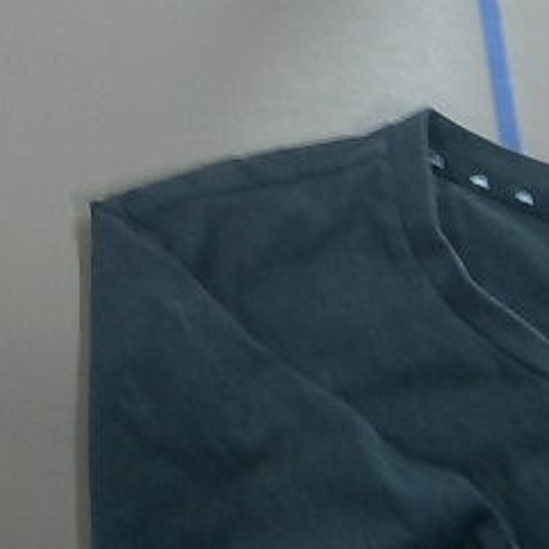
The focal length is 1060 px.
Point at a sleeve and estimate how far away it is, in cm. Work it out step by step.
Pixel: (265, 534)
Edge pixels: (89, 476), (474, 489)
Size in the image = sqrt((474 - 89)**2 + (489 - 476)**2) = 385 px
Physical size ~ 14.6 cm
Depth = focal length * physical size / size in the image = 1060 * 14.6 / 385 = 40.2 cm
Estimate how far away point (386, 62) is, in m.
0.470
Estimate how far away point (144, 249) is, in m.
0.417
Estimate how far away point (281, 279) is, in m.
0.426
